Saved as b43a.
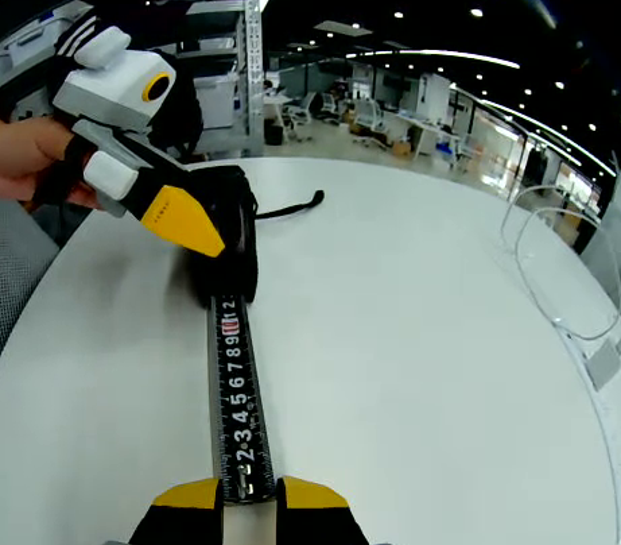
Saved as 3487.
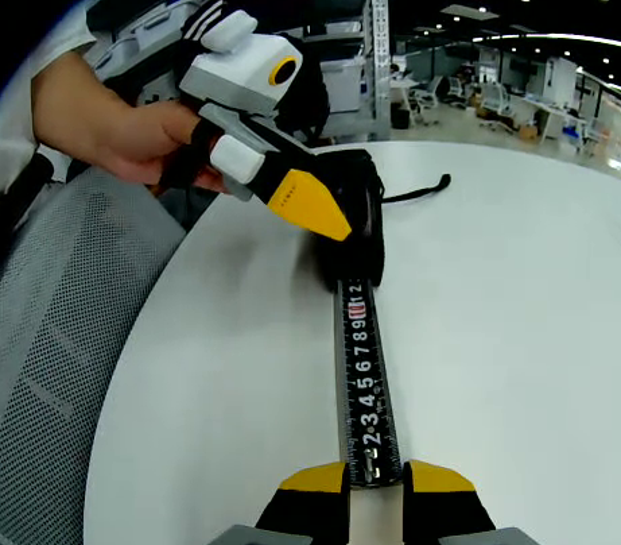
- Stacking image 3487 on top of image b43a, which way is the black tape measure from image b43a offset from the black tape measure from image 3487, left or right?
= left
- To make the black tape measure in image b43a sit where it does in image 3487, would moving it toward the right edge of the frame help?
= yes
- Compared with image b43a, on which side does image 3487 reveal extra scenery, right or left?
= left
